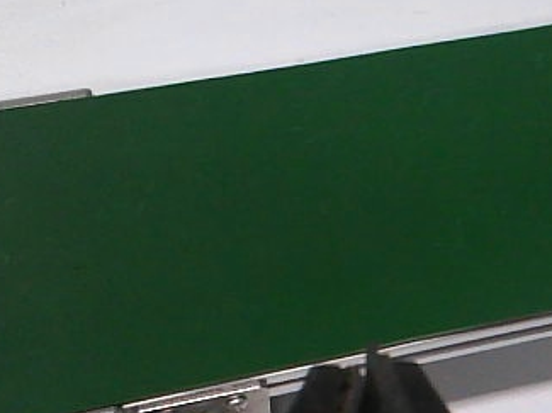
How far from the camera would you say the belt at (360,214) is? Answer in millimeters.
343 mm

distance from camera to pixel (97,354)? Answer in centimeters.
31.4 cm

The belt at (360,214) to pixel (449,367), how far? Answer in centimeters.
9.1 cm

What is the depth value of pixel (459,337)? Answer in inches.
12.3 in

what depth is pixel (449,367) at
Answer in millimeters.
378 mm

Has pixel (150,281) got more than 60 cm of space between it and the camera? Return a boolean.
false

